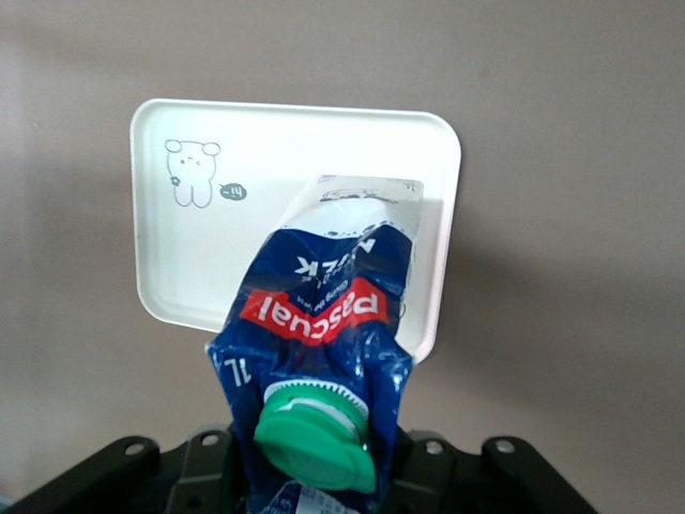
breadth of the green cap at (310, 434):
30mm
